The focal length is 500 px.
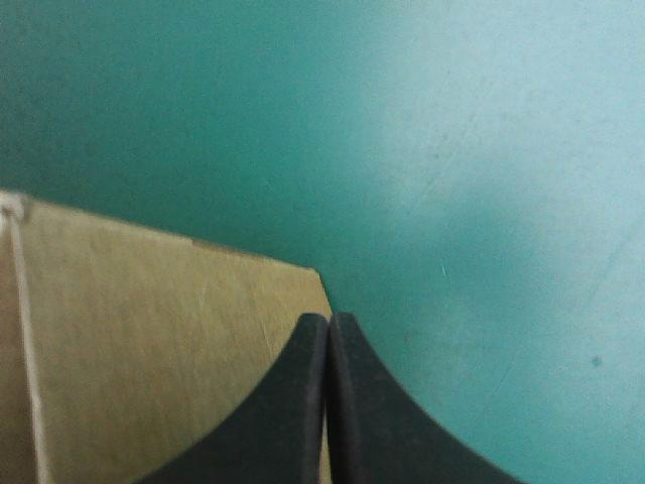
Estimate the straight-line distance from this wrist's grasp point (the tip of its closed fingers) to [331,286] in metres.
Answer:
0.136

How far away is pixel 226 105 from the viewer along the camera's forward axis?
271 millimetres

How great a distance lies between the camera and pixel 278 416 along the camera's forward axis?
0.076 m

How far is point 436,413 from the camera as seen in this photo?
0.246 meters

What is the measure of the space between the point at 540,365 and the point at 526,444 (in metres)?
0.038

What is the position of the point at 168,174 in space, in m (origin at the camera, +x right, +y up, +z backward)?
(-0.087, 0.025, -0.283)

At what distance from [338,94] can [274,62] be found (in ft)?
0.128

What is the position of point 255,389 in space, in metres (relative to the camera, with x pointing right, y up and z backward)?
(-0.011, -0.029, -0.085)

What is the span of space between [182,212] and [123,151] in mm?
52

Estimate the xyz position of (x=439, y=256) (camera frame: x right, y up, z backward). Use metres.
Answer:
(0.058, -0.018, -0.242)

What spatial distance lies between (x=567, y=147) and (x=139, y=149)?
224 millimetres

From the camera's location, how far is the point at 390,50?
244 millimetres

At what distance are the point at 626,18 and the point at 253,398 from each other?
8.87 inches

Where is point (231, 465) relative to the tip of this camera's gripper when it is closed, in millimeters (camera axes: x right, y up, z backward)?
(-12, 2, 60)

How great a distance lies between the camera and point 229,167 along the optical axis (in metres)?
0.272

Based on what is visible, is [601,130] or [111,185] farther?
[111,185]

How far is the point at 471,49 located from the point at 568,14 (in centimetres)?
4.2

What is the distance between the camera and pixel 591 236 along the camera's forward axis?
0.729 feet

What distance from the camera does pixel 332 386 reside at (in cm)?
9.8

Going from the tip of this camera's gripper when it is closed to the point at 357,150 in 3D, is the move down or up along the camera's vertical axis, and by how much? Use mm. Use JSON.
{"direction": "up", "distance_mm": 66}

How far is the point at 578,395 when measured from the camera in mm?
227

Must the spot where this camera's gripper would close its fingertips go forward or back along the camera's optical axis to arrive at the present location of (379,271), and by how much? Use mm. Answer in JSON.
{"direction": "forward", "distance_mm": 129}

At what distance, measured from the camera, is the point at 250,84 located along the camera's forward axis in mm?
266
